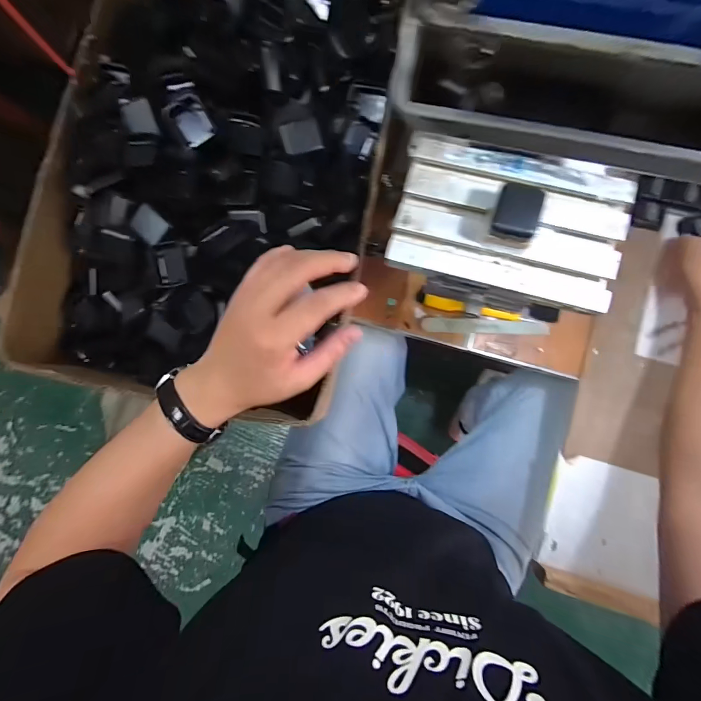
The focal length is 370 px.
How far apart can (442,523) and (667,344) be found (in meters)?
0.394

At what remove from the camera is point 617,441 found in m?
0.499

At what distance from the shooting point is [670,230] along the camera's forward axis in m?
0.525

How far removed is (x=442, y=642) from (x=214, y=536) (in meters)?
1.159

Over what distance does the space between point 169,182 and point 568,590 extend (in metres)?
0.680

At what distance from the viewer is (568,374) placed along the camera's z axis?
0.525 m

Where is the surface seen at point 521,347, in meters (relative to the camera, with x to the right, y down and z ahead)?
(0.246, -0.005, 0.535)

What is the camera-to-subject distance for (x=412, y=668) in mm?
228

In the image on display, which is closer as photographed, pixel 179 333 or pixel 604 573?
pixel 179 333

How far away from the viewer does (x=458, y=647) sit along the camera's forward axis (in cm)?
24.8

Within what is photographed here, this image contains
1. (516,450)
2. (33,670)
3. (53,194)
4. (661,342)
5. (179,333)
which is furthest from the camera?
(516,450)

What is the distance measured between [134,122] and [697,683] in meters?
0.673

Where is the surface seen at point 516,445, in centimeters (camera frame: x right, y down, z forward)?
(26.8, 15.4, 60.1)

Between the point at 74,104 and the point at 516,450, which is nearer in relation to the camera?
the point at 74,104

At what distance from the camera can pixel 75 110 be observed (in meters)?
0.474

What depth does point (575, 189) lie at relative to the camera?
0.328 meters

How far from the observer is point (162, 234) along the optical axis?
1.315 feet

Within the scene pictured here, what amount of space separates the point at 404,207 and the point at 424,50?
0.210 metres

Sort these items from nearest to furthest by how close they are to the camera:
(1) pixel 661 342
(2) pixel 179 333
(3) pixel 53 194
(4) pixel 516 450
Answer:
(2) pixel 179 333 < (3) pixel 53 194 < (1) pixel 661 342 < (4) pixel 516 450

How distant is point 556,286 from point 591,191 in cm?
9.0

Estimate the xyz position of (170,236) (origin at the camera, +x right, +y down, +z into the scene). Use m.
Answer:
(-0.193, -0.122, 0.399)

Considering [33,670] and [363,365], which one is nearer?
[33,670]

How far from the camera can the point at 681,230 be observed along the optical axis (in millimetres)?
521
